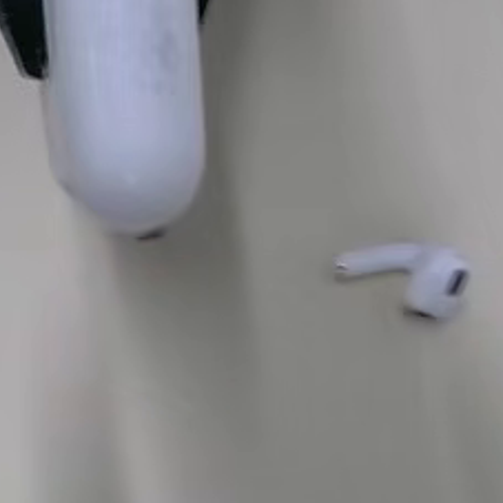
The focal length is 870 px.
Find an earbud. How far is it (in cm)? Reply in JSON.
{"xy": [439, 269], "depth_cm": 20.2}
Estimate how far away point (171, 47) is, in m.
0.114
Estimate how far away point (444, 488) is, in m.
0.192
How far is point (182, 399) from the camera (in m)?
0.191
